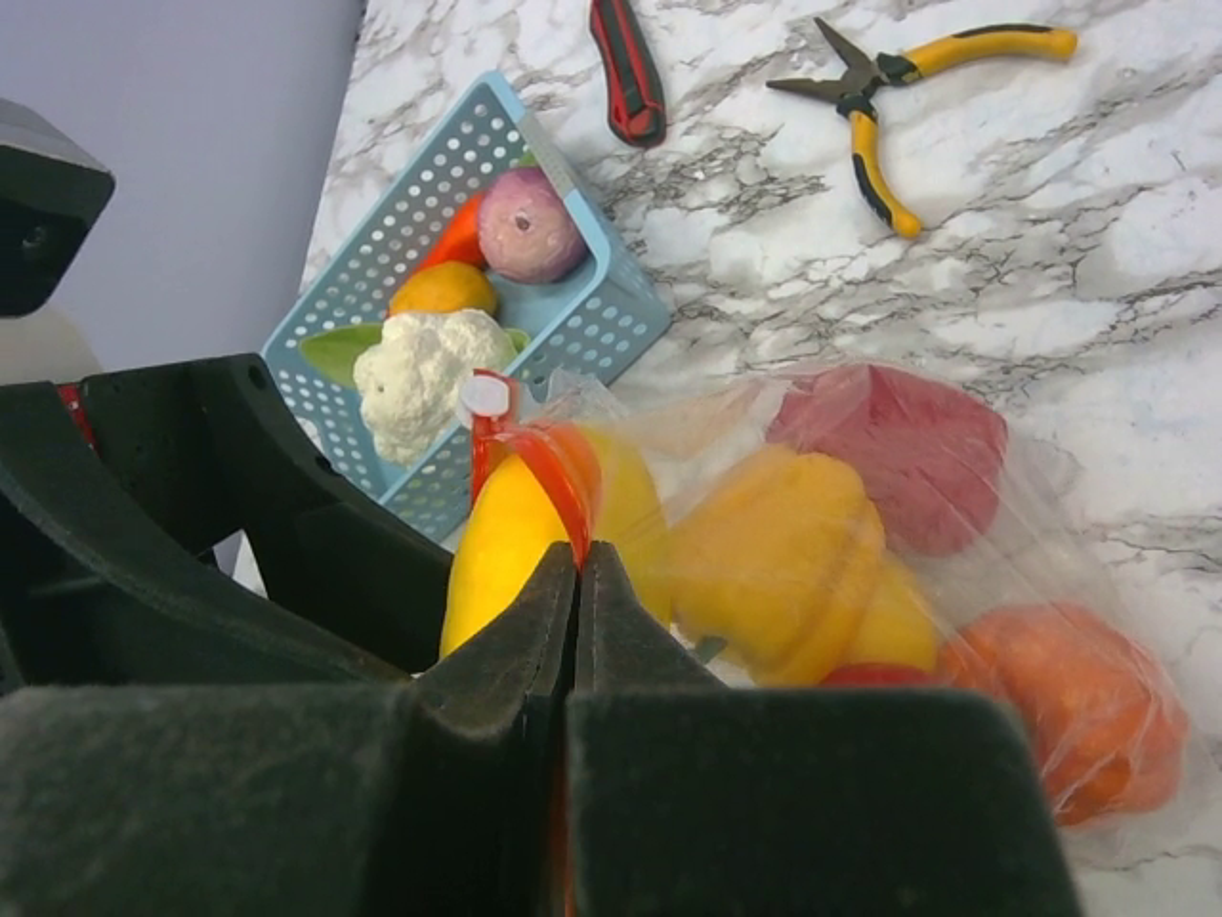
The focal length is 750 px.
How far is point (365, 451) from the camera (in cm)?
61.2
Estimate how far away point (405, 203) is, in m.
0.543
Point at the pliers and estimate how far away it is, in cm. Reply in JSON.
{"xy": [850, 94], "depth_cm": 40.8}
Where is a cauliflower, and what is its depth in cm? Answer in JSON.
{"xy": [409, 377], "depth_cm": 47.3}
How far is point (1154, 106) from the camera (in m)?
0.330
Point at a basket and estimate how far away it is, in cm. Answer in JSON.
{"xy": [596, 319], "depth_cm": 41.9}
